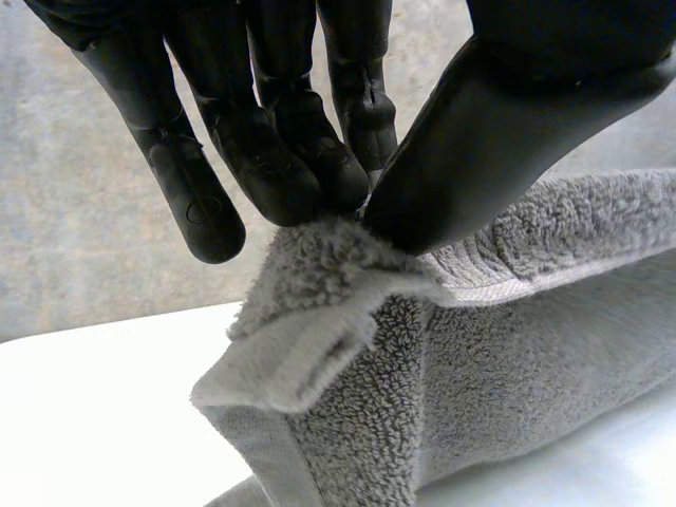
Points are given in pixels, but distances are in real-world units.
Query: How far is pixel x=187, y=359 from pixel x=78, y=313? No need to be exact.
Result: Around 24 cm
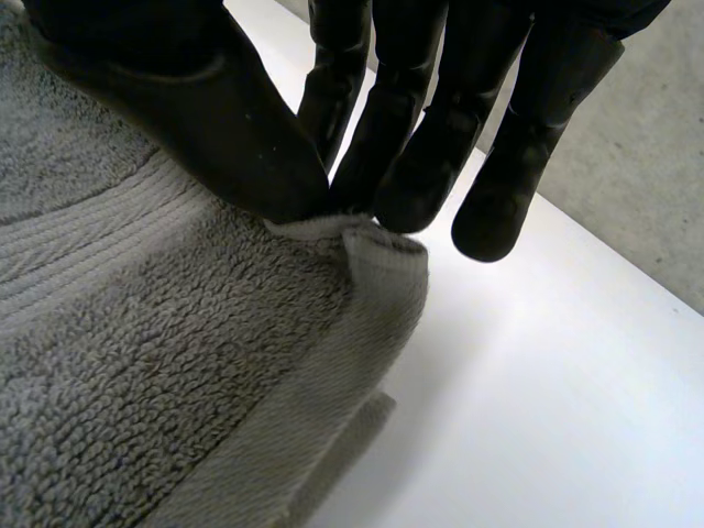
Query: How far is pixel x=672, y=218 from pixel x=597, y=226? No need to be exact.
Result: Around 7 cm
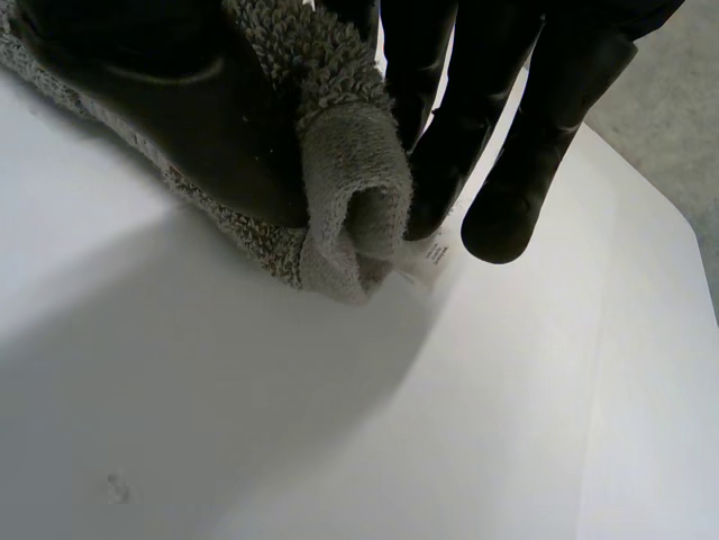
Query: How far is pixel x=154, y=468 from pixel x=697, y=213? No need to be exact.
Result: Around 68 cm
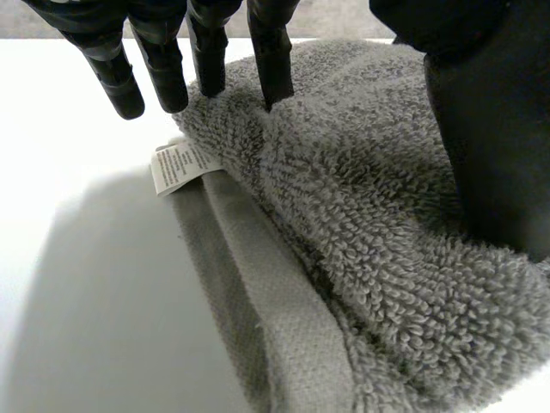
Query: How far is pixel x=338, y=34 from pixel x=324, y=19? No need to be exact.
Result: Around 5 cm
